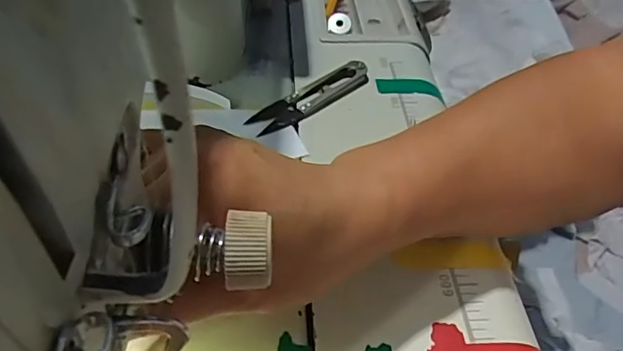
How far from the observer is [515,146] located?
24.0 centimetres

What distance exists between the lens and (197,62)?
1.166 ft

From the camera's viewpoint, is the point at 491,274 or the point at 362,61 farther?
the point at 362,61

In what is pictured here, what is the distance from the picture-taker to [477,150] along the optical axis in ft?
0.782

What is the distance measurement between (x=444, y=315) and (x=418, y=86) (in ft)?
0.609

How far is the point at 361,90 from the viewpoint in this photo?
1.243 ft

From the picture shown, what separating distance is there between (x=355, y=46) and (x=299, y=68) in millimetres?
61

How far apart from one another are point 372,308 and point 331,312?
0.021 meters

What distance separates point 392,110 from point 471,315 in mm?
164

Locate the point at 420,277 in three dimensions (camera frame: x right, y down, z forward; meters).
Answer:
(0.057, 0.053, 0.271)

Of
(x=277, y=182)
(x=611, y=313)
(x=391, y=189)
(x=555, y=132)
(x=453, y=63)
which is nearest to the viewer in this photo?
(x=277, y=182)

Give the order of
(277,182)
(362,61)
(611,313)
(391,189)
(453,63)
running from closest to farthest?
(277,182), (391,189), (362,61), (453,63), (611,313)

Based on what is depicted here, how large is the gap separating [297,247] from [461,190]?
8.6cm

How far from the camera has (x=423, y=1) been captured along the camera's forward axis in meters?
1.028

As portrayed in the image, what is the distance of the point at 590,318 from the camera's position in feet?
3.593

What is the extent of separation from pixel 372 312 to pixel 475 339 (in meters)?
0.050

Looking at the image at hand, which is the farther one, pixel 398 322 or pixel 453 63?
pixel 453 63

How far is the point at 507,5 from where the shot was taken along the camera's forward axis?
3.783 ft

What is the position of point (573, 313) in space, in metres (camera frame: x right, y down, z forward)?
(0.554, 0.292, 1.097)

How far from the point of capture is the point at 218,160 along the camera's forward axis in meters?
0.168

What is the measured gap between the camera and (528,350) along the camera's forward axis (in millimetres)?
249

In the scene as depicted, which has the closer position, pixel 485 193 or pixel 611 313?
pixel 485 193

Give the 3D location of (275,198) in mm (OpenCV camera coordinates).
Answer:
(-12, 8, 176)
